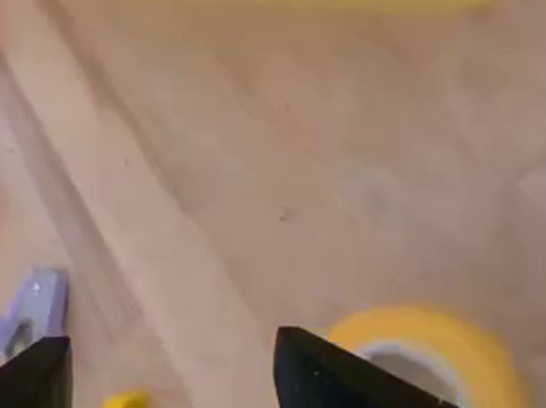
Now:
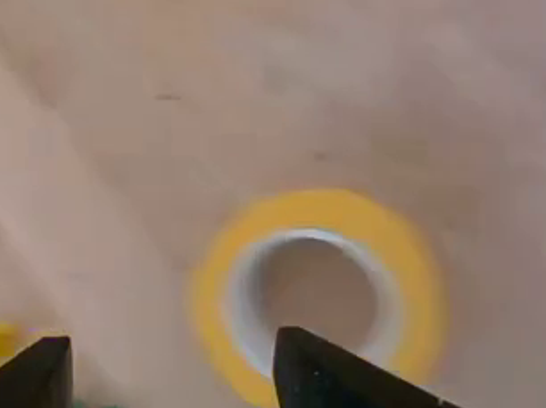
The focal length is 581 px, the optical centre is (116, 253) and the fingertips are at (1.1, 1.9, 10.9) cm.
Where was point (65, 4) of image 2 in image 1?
[209, 136]
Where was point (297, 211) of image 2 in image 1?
[388, 324]
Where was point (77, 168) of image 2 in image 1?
[209, 267]
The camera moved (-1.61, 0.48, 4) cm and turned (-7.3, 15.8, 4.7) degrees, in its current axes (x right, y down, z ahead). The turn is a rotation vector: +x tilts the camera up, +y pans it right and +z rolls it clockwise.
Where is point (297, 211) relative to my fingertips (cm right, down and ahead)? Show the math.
Match in image 1: (388, 324)
Lens distortion: small
With the camera's turn undone = (388, 324) rotated by (7.3, -15.8, -4.7) degrees = (212, 232)
Shift in x = 212 - 297 = -85 px
Pixels from centre = 212 - 116 = 96 px
Depth = (focal length * move right - pixels from centre * move ahead) / shift = (581 * (-1.61) - 96 * 4) / (-85) = (-935.41 - 384) / (-85) = -1319.41 / (-85) = 15.5 cm
Right of the camera = (x - centre x) * depth / focal length = (297 - 116) * 15.5 / 581 = 4.8 cm
Down from the camera = (y - centre y) * depth / focal length = (211 - 253) * 15.5 / 581 = -1.1 cm
Offset = (right, down, depth) - fingertips = (4.8, -1.1, 15.5) - (1.1, 1.9, 10.9) = (3.7, -3.0, 4.6) cm
Between the fingers? no
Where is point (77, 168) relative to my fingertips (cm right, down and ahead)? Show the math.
Match in image 1: (209, 267)
Lens distortion: small
With the camera's turn undone = (209, 267) rotated by (7.3, -15.8, -4.7) degrees = (45, 191)
Shift in x = 45 - 77 = -32 px
Pixels from centre = 45 - 116 = -71 px
Depth = (focal length * move right - pixels from centre * move ahead) / shift = (581 * (-1.61) - (-71) * 4) / (-32) = (-935.41 - (-284)) / (-32) = -651.41 / (-32) = 20.4 cm
Right of the camera = (x - centre x) * depth / focal length = (77 - 116) * 20.4 / 581 = -1.4 cm
Down from the camera = (y - centre y) * depth / focal length = (168 - 253) * 20.4 / 581 = -3.0 cm
Offset = (right, down, depth) - fingertips = (-1.4, -3.0, 20.4) - (1.1, 1.9, 10.9) = (-2.5, -4.9, 9.5) cm
Between the fingers? no
